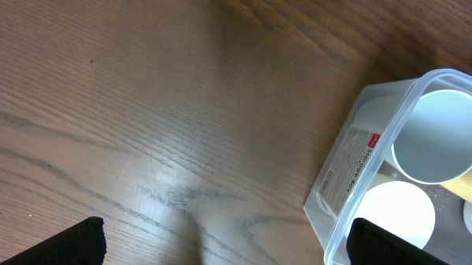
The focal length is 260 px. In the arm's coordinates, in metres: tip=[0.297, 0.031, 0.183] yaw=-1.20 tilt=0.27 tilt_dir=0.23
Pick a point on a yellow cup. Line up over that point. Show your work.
Yellow cup: at (459, 186)
Spot straight below the gripper: (216, 138)
Gap right in the picture ≈ 0.213 m
Gap up in the picture ≈ -0.028 m
Picture right, in the arm's axes = (cos(yaw), sin(yaw)) = (cos(-1.20), sin(-1.20)) = (0.362, -0.932)
Picture up, in the arm's axes = (-sin(yaw), cos(yaw)) = (0.932, 0.362)
Move = gap right × picture right + gap up × picture up = 0.213 × (0.362, -0.932) + (-0.028) × (0.932, 0.362) = (0.051, -0.209) m
Goal = tip + move = (0.297, 0.031) + (0.051, -0.209) = (0.348, -0.178) m
Distance to move = √(0.051² + (-0.209)²) = 0.215 m
Already lined up (within 0.02 m)? 0.215 ≥ 0.02, so no
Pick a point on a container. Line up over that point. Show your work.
Container: at (354, 163)
Spot straight below the gripper: (216, 138)
Gap right in the picture ≈ 0.120 m
Gap up in the picture ≈ -0.008 m
Picture right, in the arm's axes = (cos(yaw), sin(yaw)) = (cos(-1.20), sin(-1.20)) = (0.362, -0.932)
Picture up, in the arm's axes = (-sin(yaw), cos(yaw)) = (0.932, 0.362)
Move = gap right × picture right + gap up × picture up = 0.120 × (0.362, -0.932) + (-0.008) × (0.932, 0.362) = (0.036, -0.115) m
Goal = tip + move = (0.297, 0.031) + (0.036, -0.115) = (0.333, -0.084) m
Distance to move = √(0.036² + (-0.115)²) = 0.121 m
Already lined up (within 0.02 m)? 0.121 ≥ 0.02, so no
